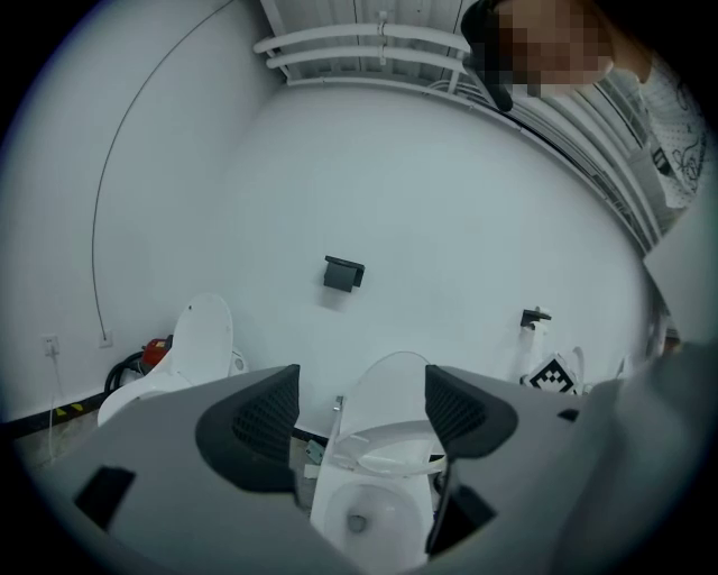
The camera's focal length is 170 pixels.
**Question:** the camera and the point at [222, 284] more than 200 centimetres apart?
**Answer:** no

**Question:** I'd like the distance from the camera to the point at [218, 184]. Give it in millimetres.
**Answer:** 874

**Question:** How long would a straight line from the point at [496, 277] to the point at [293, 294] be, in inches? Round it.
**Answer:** 43

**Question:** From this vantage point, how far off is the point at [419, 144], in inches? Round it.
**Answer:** 32

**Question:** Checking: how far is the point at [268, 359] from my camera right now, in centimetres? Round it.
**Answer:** 83

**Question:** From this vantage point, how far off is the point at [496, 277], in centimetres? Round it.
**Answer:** 78

